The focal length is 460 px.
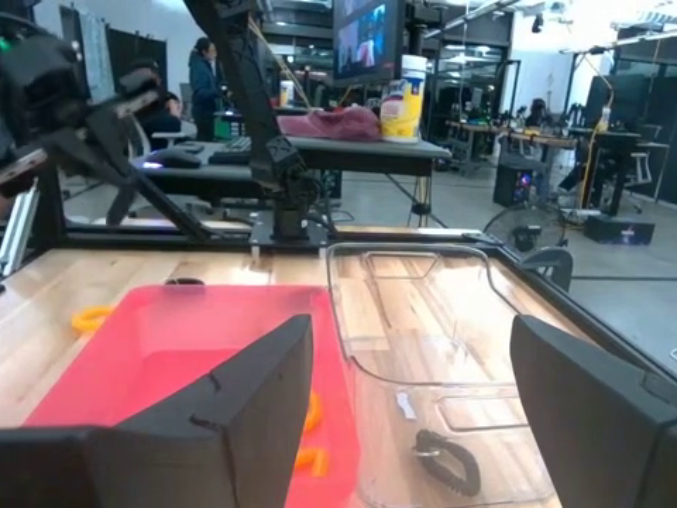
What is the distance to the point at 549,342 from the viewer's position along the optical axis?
0.086 metres

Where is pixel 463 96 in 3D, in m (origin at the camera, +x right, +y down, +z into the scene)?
(1.429, -1.793, 5.098)

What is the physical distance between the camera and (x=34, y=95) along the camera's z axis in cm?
42.5

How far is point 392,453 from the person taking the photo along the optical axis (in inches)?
13.59

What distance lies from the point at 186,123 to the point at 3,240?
3.179 m

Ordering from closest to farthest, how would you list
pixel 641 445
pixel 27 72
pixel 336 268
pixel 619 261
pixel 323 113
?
pixel 641 445, pixel 27 72, pixel 336 268, pixel 323 113, pixel 619 261

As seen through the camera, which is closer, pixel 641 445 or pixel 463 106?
pixel 641 445

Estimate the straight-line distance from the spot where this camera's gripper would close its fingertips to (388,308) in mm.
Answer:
480

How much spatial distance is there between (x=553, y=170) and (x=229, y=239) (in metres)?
4.450

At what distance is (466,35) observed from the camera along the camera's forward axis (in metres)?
4.978

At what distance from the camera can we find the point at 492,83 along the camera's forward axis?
4979 millimetres

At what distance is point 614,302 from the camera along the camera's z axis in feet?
8.589

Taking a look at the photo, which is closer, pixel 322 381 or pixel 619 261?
pixel 322 381

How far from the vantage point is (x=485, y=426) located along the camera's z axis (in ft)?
1.230

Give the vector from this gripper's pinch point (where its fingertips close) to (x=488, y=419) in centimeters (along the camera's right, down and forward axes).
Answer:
(11.2, 12.5, 27.7)

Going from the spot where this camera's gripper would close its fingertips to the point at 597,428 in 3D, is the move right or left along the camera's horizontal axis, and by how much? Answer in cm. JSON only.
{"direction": "right", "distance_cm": 2.3}

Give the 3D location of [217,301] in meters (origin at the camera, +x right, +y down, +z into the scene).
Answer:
(-0.116, 0.046, 0.453)

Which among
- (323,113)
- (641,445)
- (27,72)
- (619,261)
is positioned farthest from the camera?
(619,261)

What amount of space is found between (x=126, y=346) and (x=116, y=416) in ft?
0.205

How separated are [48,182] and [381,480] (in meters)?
0.640

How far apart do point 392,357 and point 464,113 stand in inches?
201.63

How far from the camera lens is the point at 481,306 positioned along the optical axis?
59.5 cm

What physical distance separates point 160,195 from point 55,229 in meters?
0.161

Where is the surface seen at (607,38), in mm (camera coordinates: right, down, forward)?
(2828, -2265, 4561)

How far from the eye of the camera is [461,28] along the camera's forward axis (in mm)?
4984

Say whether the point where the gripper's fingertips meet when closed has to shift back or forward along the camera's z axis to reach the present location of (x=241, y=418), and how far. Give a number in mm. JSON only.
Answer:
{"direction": "back", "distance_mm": 45}

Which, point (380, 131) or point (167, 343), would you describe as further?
point (380, 131)
